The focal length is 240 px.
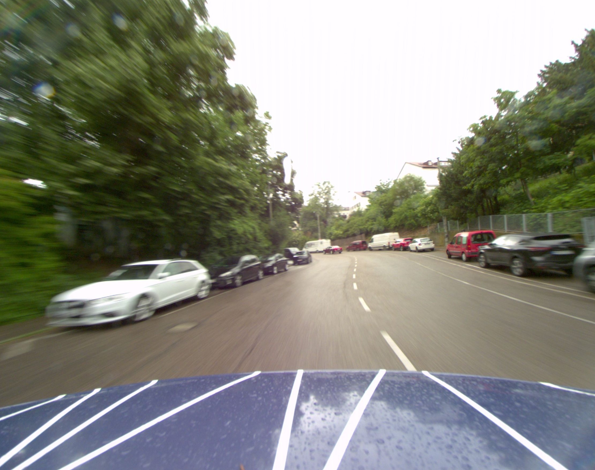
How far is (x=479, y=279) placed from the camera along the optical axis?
9.40 m

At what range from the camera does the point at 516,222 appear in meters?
17.1

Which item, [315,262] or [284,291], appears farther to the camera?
[315,262]

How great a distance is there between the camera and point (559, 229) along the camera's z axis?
12784 millimetres

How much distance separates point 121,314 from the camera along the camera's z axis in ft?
17.0

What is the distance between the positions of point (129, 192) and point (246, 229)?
10818 mm

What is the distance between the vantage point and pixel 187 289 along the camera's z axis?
7.40 metres

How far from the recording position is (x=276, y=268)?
16.6 metres

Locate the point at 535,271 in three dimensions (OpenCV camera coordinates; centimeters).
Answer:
(832, 129, 831)

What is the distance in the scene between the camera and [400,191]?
1851 inches

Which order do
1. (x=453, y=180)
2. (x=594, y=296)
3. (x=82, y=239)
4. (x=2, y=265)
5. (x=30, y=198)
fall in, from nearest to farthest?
(x=594, y=296) → (x=2, y=265) → (x=30, y=198) → (x=82, y=239) → (x=453, y=180)

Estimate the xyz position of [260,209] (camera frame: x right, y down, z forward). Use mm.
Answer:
(-4176, -2780, 27754)

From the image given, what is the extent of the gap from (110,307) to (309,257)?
904 inches

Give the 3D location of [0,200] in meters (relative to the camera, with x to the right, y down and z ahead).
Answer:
(-8.45, -0.95, 7.11)

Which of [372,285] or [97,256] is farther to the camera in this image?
[97,256]

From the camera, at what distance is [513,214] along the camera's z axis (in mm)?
17178

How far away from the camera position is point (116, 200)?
965cm

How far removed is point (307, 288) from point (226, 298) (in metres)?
3.26

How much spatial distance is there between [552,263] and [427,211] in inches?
965

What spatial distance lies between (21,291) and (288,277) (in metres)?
10.7

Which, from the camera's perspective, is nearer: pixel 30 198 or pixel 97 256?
pixel 30 198

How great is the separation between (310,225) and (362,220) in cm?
2539

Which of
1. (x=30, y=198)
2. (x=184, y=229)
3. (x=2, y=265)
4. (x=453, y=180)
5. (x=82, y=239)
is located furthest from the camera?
(x=453, y=180)
